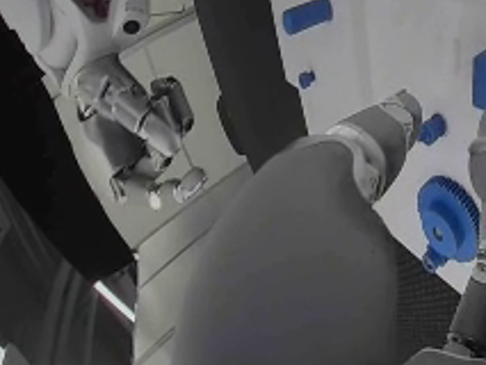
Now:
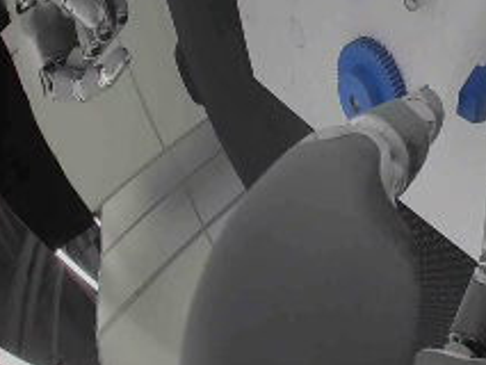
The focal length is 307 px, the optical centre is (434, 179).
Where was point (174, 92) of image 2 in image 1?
[215, 140]
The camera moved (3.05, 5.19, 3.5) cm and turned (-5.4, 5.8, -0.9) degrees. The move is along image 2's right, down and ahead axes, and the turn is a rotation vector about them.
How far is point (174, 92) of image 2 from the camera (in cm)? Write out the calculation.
In image 1: (215, 140)
Lens distortion: too large to triangulate
Depth by eye: about 141.6 cm
